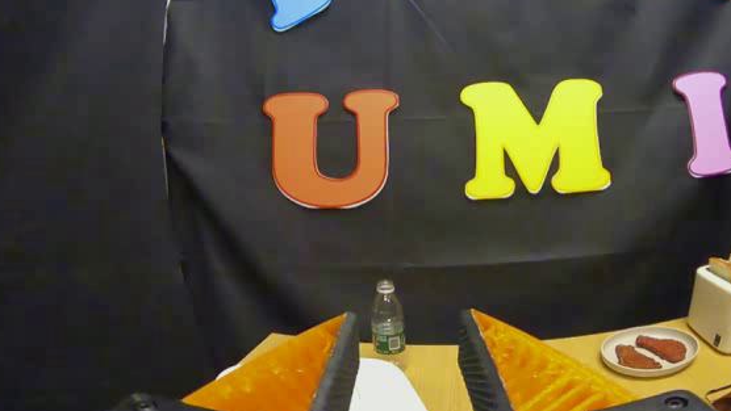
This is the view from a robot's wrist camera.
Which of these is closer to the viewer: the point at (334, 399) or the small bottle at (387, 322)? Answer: the point at (334, 399)
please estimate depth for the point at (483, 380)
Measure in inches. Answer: 4.1 inches
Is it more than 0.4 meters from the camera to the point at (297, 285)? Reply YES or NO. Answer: YES
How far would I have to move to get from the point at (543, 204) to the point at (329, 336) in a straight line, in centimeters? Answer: 86.0 centimeters
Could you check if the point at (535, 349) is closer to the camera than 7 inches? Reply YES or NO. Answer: YES
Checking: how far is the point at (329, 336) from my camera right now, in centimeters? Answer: 13.7 centimeters
